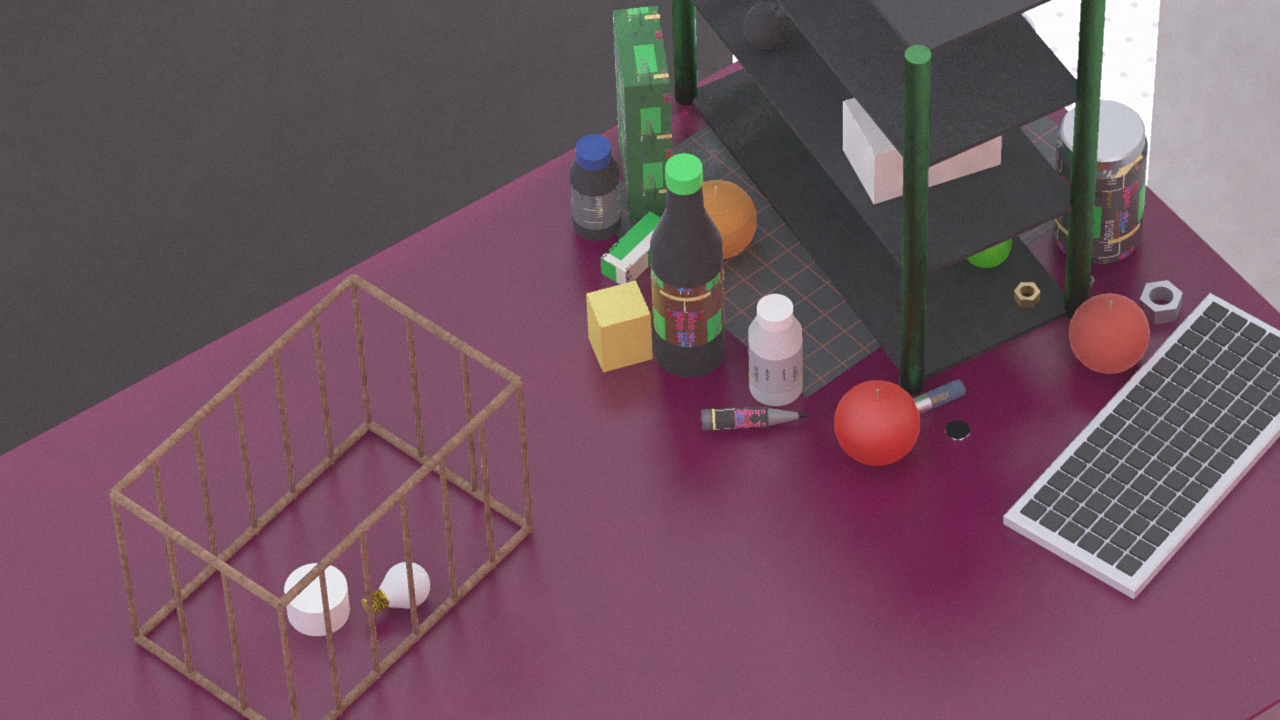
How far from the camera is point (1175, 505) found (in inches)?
167.78

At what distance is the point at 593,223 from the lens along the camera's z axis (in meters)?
4.469

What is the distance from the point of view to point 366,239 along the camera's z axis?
4991 mm

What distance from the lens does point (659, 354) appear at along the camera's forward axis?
4.385 metres

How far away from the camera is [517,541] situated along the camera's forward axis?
168.09 inches

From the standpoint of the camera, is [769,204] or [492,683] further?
[769,204]

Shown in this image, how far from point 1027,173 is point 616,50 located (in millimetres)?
373

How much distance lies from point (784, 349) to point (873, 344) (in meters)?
0.122

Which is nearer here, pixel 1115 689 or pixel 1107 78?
pixel 1115 689

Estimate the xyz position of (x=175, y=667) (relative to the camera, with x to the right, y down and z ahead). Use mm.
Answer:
(-375, 248, 4198)

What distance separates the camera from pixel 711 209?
4.424 m

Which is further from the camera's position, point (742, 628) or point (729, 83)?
point (729, 83)

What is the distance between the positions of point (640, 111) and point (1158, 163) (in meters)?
0.911

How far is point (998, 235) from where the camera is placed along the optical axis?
429.4 centimetres

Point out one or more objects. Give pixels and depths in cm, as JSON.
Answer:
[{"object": "box", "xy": [630, 252], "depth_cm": 444.8}, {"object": "cap", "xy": [311, 602], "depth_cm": 420.5}]

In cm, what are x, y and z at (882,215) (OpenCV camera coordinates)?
(20.1, -12.0, 431.2)

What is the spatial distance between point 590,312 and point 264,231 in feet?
1.987

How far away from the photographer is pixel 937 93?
4.217 meters
